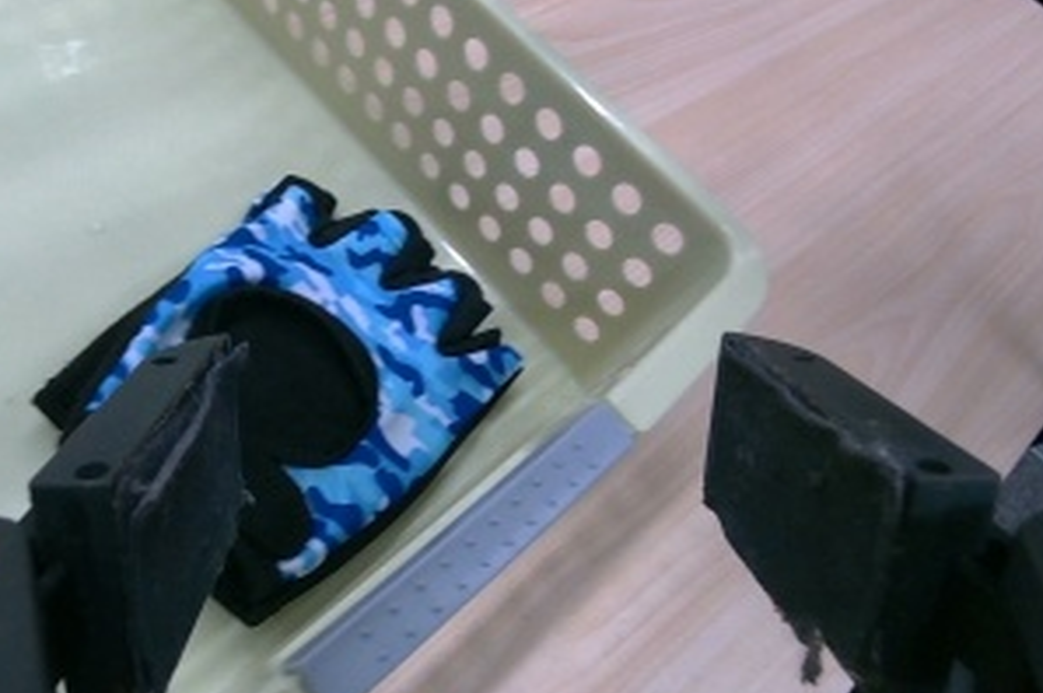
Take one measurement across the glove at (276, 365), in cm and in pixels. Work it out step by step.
Actual span ≈ 8.2 cm
Edge pixels: (187, 272), (406, 503)
Span in the image = √((406 − 187)² + (503 − 272)²) = 318 px
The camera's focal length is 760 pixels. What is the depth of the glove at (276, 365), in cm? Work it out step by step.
Distance from the camera = focal length × actual span / span in the image = 760 × 8.2 / 318 = 19.6 cm
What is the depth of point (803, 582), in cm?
7.7
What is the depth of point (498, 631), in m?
0.208
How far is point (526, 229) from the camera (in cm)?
23.5
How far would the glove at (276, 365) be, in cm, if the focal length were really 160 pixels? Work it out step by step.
Distance from the camera = focal length × actual span / span in the image = 160 × 8.2 / 318 = 4.1 cm
